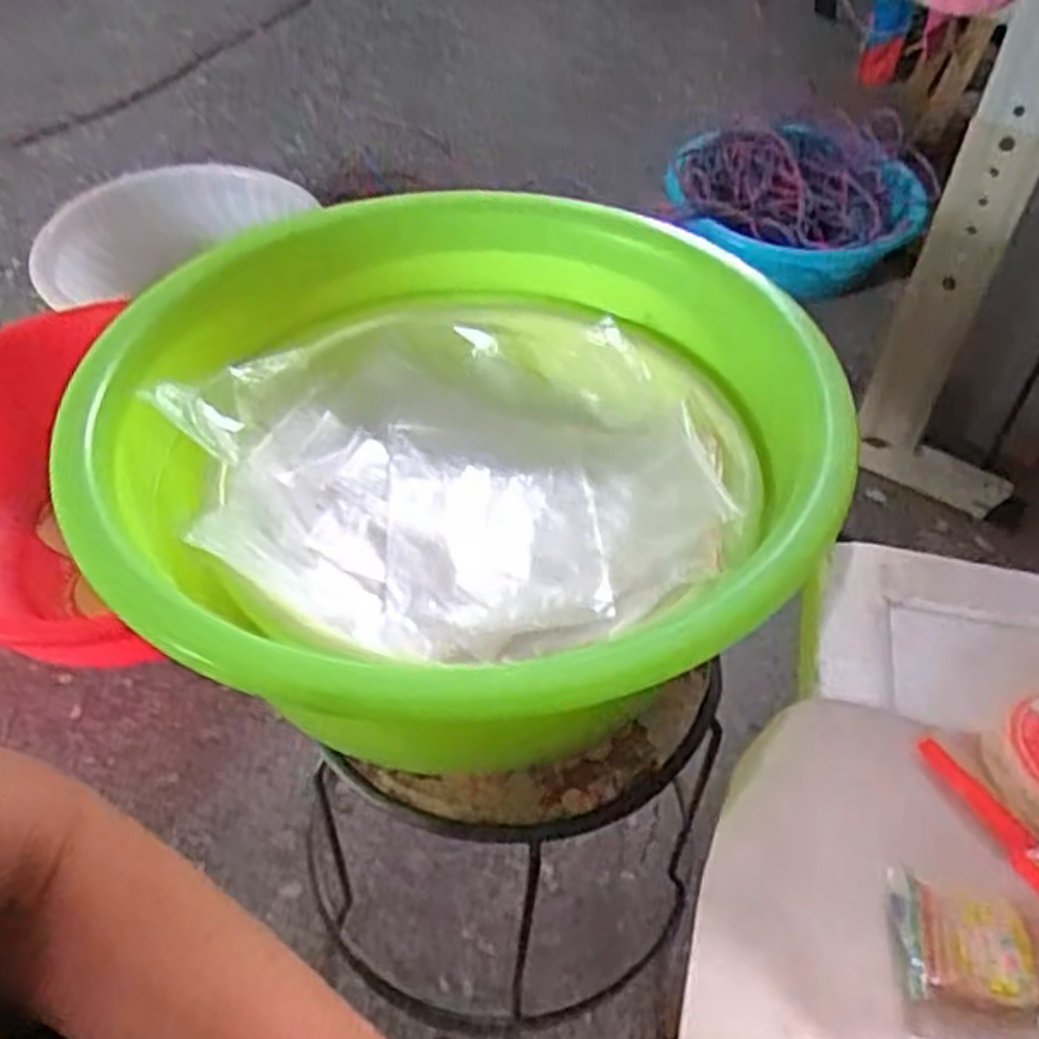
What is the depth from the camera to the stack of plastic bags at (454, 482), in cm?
68.1
